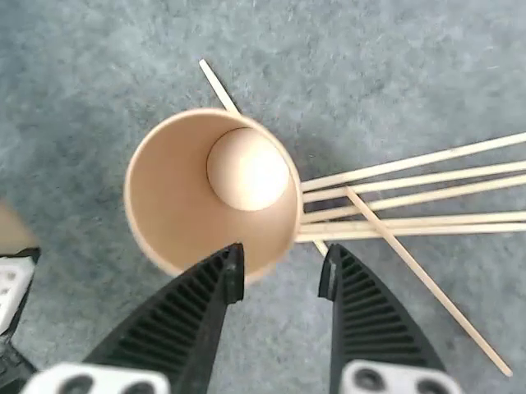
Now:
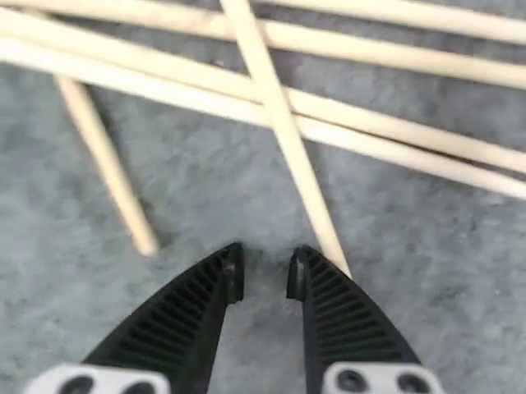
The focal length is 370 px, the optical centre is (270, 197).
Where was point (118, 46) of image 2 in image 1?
[342, 223]
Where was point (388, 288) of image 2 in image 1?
[477, 290]
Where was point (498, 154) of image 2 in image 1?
[501, 213]
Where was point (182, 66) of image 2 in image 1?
[364, 222]
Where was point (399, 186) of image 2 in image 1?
[462, 240]
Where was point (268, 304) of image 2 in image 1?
[421, 314]
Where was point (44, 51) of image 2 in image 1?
[318, 233]
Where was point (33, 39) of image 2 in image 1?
[314, 230]
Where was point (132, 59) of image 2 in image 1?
[347, 226]
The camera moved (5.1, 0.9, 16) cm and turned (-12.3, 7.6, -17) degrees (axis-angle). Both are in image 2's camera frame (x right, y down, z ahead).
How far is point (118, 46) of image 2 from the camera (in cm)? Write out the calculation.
In image 1: (342, 223)
Lens distortion: small
Corrected for the turn = (342, 223) rotated by (12.3, -7.6, 17) degrees = (294, 157)
Parallax in x = 294 − 118 = 176 px
Pixels from centre = 294 − 270 = 24 px
Depth = (focal length × move right − pixels from centre × move ahead) / parallax = (370 × 5.1 − 24 × 16) / 176 = (1887 − 384) / 176 = 1503 / 176 = 8.5 cm
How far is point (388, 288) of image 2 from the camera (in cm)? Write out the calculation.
In image 1: (477, 290)
Lens distortion: small
Corrected for the turn = (477, 290) rotated by (12.3, -7.6, 17) degrees = (389, 250)
Parallax in y = 250 − 288 = -38 px
Pixels from centre = 250 − 197 = 53 px
Depth = (focal length × move down − pixels from centre × move ahead) / parallax = (370 × 0.9 − 53 × 16) / (-38) = (333 − 848) / (-38) = -515 / (-38) = 13.6 cm
